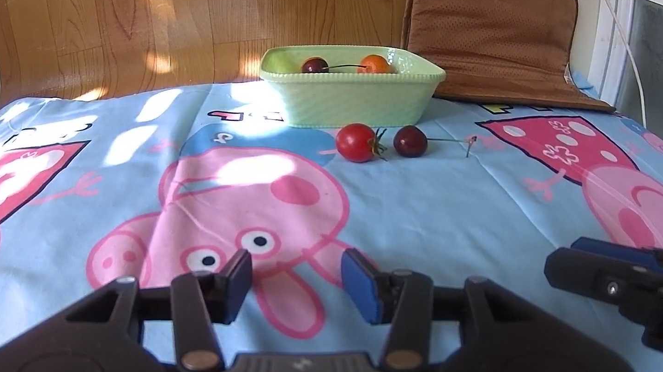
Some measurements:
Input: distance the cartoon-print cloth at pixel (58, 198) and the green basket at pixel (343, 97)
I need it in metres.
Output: 0.25 m.
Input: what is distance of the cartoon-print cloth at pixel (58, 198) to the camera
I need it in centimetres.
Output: 22 cm.
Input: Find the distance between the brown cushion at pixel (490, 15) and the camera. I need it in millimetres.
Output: 448 mm.
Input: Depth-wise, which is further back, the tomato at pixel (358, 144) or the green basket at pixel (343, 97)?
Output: The green basket.
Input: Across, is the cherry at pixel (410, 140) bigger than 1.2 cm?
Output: Yes.
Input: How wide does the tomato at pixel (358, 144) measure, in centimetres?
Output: 3 cm.
